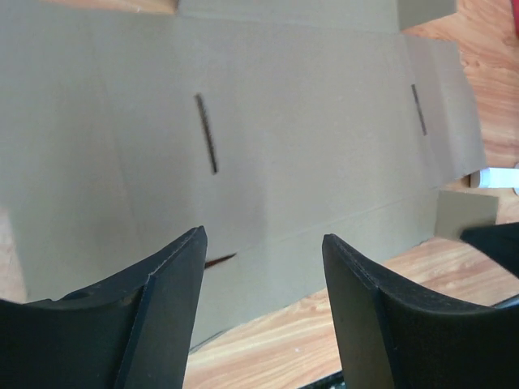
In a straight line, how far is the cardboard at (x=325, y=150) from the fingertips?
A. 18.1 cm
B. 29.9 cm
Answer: A
